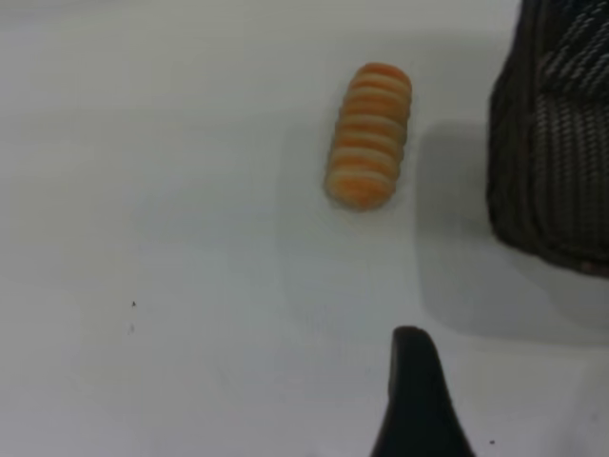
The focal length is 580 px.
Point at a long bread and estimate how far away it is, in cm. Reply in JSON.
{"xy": [368, 135], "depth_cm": 51.3}
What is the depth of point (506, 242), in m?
0.515
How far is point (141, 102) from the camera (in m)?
0.551
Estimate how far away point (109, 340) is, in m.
0.459
